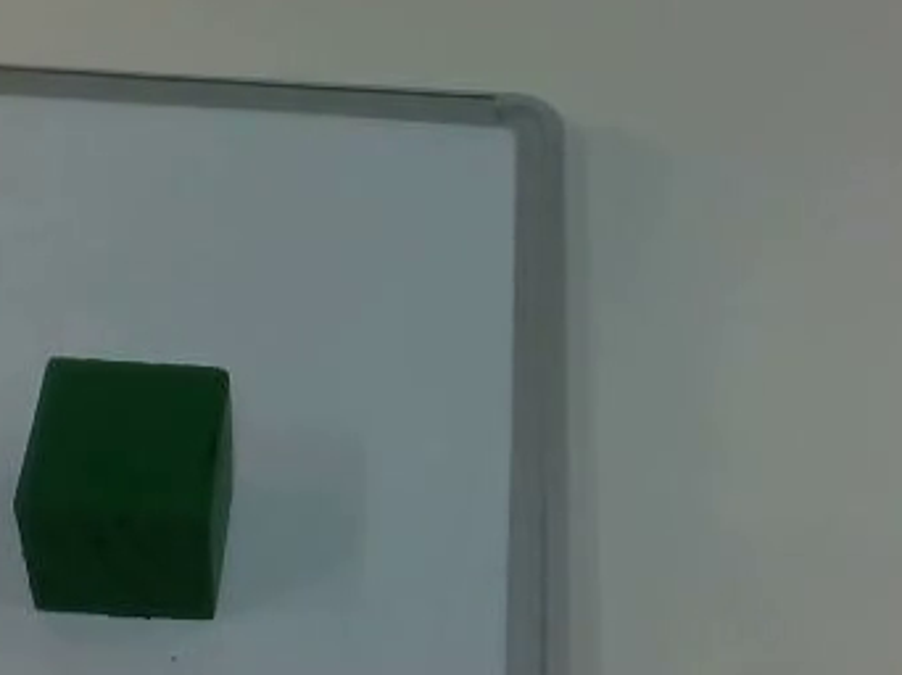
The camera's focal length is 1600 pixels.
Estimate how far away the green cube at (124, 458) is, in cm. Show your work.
Actual span ≈ 6.9 cm
Edge pixels: (115, 616), (131, 361)
Span in the image = sqrt((131 - 115)^2 + (616 - 361)^2) = 256 px
Depth = focal length * actual span / span in the image = 1600 * 6.9 / 256 = 43.1 cm
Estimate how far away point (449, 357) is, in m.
0.499
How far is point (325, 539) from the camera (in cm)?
45.2
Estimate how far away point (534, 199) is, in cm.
54.7
